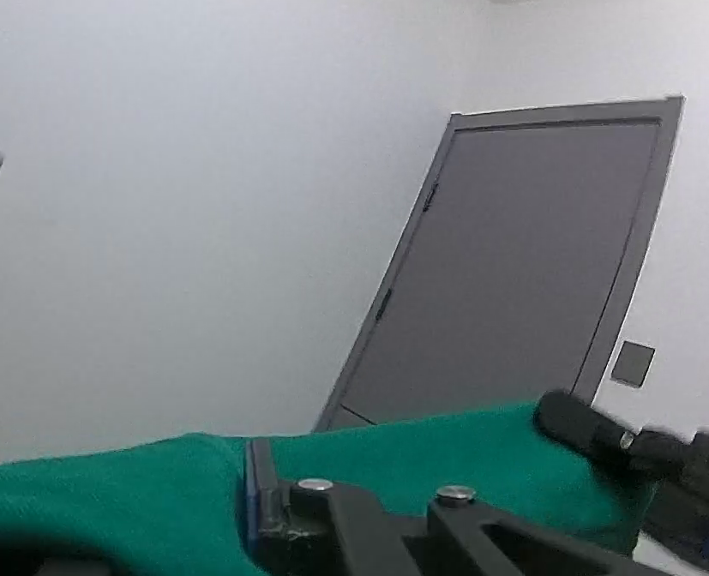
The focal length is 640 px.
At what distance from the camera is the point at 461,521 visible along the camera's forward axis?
9.4cm

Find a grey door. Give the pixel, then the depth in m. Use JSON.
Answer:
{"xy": [513, 264], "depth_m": 1.756}

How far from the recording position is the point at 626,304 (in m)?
1.422

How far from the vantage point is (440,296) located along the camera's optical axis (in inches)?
76.15

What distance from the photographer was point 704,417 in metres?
1.155

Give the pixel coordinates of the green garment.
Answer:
(144,496)

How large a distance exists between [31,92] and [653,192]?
1.645 m

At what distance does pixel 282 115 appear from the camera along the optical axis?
190.4 centimetres

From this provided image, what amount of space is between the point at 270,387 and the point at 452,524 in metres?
1.942

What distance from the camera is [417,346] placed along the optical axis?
190.9cm

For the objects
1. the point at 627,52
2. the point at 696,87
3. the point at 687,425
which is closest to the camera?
the point at 687,425

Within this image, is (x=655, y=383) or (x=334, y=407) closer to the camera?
(x=655, y=383)

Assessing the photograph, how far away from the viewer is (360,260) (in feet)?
6.899

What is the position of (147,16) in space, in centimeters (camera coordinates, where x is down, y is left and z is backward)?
(-78.7, 56.2, -165.0)

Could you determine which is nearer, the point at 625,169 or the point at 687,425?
the point at 687,425

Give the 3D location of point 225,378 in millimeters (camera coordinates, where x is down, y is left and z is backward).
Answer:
(276, 391, -1911)

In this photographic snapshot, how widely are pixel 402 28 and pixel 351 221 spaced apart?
707 mm

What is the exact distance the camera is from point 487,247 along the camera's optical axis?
1.860 metres

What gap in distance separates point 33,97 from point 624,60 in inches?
67.07
